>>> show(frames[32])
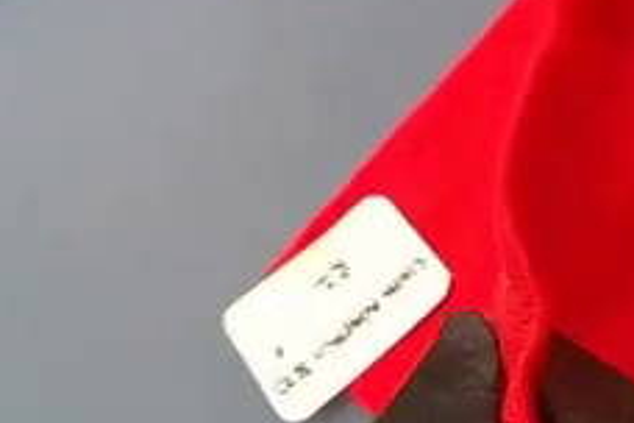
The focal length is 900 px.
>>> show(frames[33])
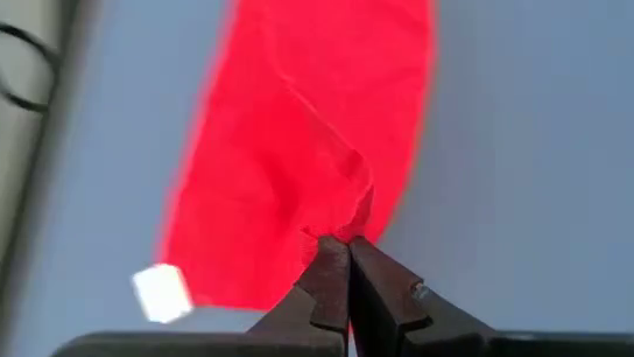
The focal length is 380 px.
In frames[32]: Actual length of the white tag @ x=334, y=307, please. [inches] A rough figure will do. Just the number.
2

